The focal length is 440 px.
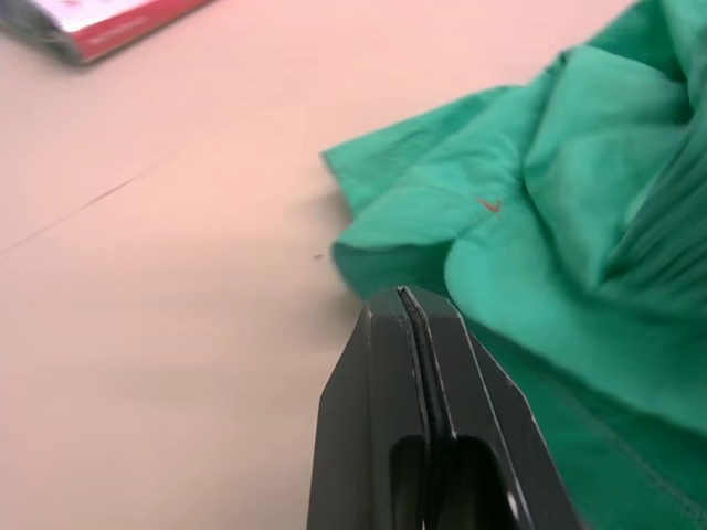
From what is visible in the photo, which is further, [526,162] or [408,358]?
[526,162]

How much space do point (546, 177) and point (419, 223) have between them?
0.181ft

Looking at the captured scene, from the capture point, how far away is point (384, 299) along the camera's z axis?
0.082m

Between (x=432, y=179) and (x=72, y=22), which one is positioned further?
(x=72, y=22)

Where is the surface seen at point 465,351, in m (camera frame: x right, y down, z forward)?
(0.018, 0.014, 0.068)

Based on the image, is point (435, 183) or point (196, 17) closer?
point (435, 183)

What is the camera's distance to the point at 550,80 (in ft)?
0.640

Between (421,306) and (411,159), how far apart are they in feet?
0.404

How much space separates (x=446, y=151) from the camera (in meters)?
0.170

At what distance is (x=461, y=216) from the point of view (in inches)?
5.63

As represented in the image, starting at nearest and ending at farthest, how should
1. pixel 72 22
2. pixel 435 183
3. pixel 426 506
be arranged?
pixel 426 506 → pixel 435 183 → pixel 72 22

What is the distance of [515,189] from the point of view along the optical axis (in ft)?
0.526

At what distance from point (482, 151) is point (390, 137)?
0.047 m

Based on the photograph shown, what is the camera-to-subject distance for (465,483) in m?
0.058

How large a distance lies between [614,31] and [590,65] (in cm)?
2.9

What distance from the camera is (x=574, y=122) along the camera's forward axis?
16.7 centimetres

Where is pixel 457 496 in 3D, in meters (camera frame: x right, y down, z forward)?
(0.015, 0.032, 0.060)

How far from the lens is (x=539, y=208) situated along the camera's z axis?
154 mm

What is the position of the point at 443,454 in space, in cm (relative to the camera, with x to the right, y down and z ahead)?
(1.2, 2.5, 5.8)

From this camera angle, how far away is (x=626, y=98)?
0.167 meters

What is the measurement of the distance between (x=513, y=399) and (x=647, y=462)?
0.227 ft

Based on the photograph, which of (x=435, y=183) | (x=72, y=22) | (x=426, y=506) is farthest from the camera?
(x=72, y=22)

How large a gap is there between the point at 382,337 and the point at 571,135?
0.449ft
